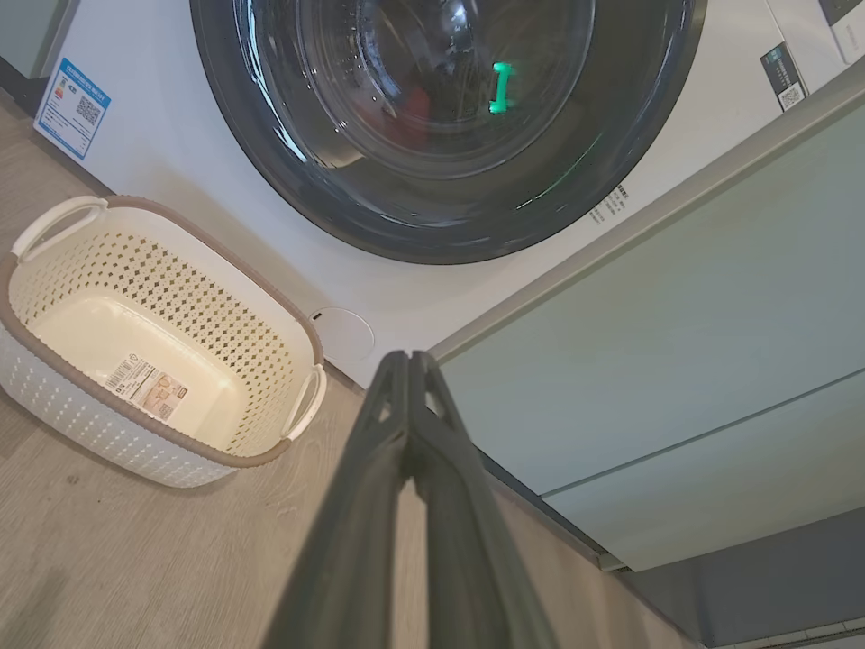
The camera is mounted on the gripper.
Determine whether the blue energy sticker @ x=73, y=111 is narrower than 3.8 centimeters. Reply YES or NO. NO.
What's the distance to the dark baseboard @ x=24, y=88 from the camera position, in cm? About 54.7 centimeters.
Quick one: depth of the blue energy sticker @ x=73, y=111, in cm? Estimated at 54.5 centimeters.
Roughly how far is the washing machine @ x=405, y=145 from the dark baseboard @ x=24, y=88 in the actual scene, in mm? They're about 502 millimeters apart.
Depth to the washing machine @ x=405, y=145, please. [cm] It's 52.2 centimeters away.
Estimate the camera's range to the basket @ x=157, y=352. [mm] The depth is 554 millimeters.
